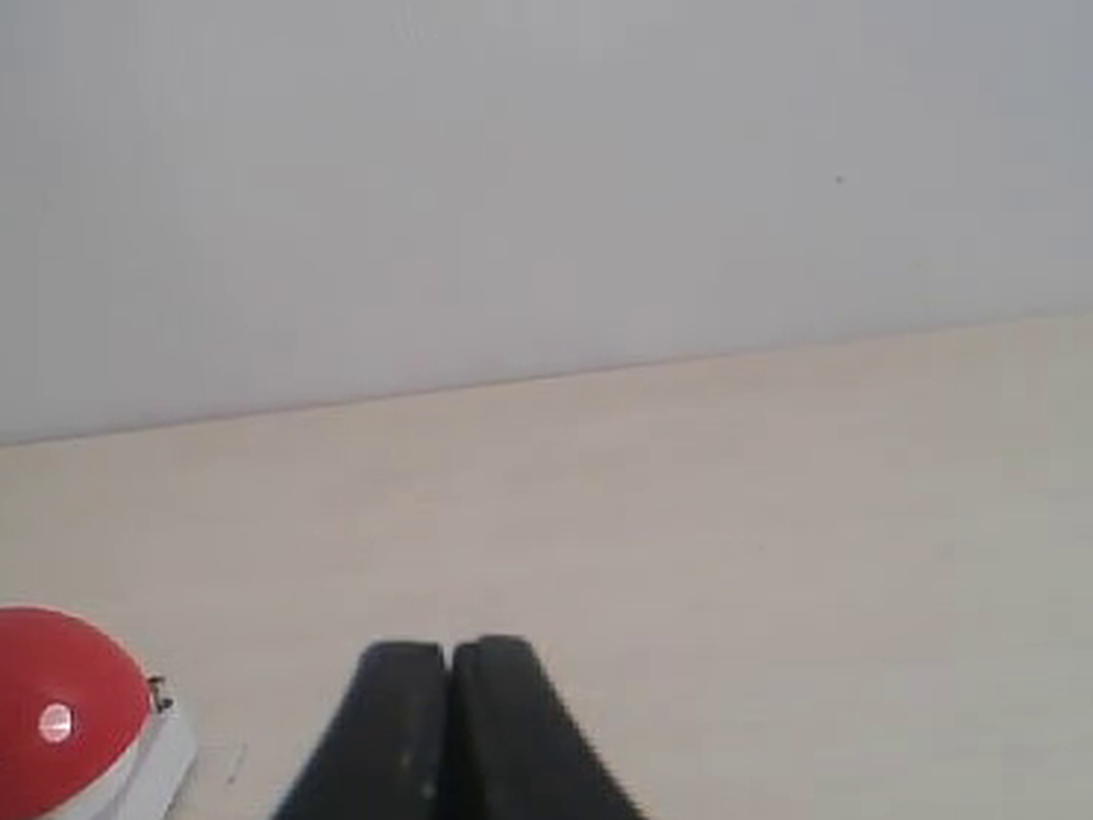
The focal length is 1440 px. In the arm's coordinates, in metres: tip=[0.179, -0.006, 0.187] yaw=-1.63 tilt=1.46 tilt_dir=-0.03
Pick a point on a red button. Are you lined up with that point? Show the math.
Red button: at (10, 706)
Going straight down, the gripper lands: below the picture
Error right in the picture ≈ -0.152 m
Error up in the picture ≈ 0.231 m
Picture right, in the arm's axes = (cos(yaw), sin(yaw)) = (cos(-1.63), sin(-1.63)) = (-0.059, -0.998)
Picture up, in the arm's axes = (-sin(yaw), cos(yaw)) = (0.998, -0.059)
Move = error right * picture right + error up * picture up = -0.152 * (-0.059, -0.998) + 0.231 * (0.998, -0.059) = (0.240, 0.138) m
Goal = tip + move = (0.179, -0.006) + (0.240, 0.138) = (0.419, 0.132) m
Length of the move = sqrt(0.240^2 + 0.138^2) = 0.277 m
Lined up (within 0.02 m)? 0.277 >= 0.02, so no
